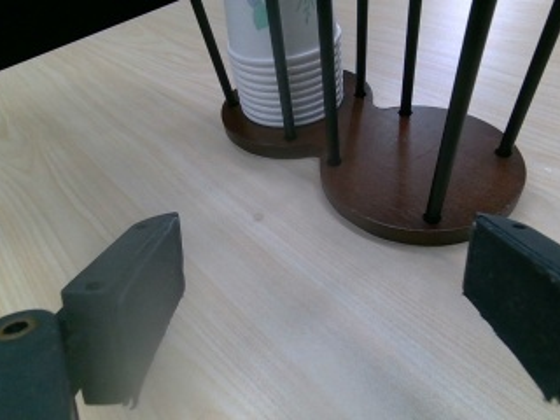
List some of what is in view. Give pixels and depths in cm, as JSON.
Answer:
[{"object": "dark wooden cup holder", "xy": [422, 175], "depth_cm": 19.7}]

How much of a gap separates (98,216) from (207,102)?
13.0cm

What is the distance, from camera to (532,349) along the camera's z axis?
0.06m

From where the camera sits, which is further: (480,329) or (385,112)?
(385,112)

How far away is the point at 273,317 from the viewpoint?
16.5cm

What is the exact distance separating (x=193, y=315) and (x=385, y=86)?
21.8 cm

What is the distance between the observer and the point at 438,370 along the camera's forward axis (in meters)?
0.14

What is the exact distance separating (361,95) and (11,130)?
0.29m

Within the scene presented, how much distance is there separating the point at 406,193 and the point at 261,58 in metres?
0.11

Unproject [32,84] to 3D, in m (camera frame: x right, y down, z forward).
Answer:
(-0.249, -0.126, 0.387)

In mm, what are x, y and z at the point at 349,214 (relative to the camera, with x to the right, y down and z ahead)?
(35, 2, 191)

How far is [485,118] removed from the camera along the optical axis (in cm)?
24.2

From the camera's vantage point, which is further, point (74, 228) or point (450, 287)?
point (74, 228)

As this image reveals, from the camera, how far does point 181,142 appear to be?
0.27 m

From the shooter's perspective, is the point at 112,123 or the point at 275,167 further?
the point at 112,123

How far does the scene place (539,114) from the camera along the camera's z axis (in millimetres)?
236

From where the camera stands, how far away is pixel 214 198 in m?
0.23

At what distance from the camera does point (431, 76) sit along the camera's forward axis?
288 mm
